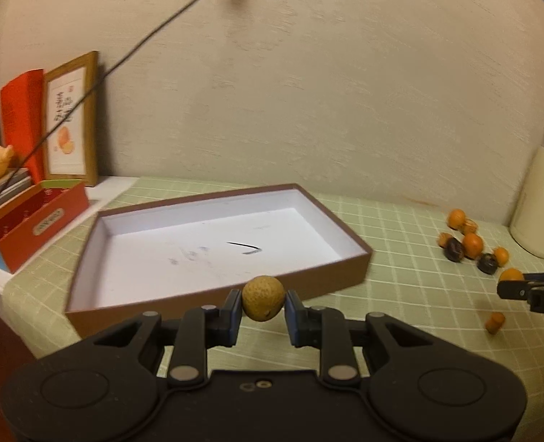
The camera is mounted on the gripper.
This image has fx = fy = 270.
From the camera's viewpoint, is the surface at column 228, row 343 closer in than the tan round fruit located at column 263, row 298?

yes

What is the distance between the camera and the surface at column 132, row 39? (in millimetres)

453

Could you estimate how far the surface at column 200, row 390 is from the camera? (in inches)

2.1

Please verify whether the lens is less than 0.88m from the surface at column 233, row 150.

yes

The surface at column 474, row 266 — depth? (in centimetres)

32.7

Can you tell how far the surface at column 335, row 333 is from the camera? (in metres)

0.081

